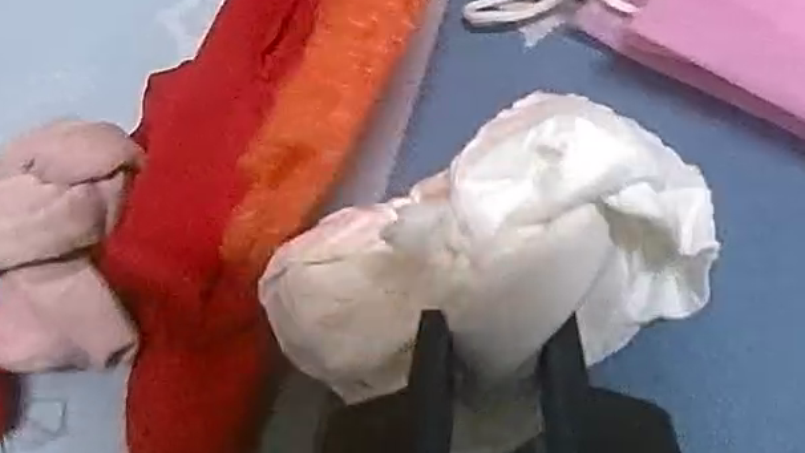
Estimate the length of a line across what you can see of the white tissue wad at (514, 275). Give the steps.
True span ≈ 7.2 cm
Edges: (330, 387), (694, 167)
Span in the image = sqrt((694 - 330)^2 + (387 - 167)^2) = 425 px
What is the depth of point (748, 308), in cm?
15.6
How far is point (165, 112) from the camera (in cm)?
17.3
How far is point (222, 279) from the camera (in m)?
0.153
